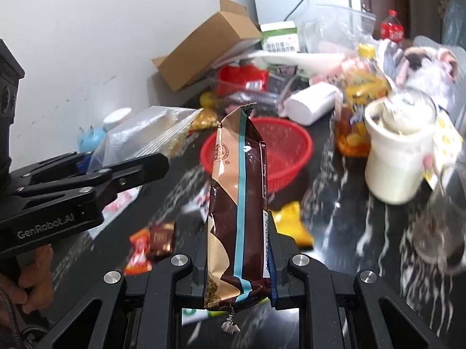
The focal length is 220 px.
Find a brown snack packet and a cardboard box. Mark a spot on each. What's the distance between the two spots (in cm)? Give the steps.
Brown snack packet: pixel (239, 281), depth ~ 7.0 cm
Cardboard box: pixel (227, 33), depth ~ 44.1 cm
Gap across the image ~ 32.4 cm
Depth gap = 44.1 - 7.0 = 37.1 cm
Straight-line distance = sqrt(gap across the image**2 + depth gap**2) = sqrt(32.4**2 + 37.1**2) = 49.3 cm
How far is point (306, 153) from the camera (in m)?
0.33
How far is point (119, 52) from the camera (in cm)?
46.7
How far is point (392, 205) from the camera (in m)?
0.28
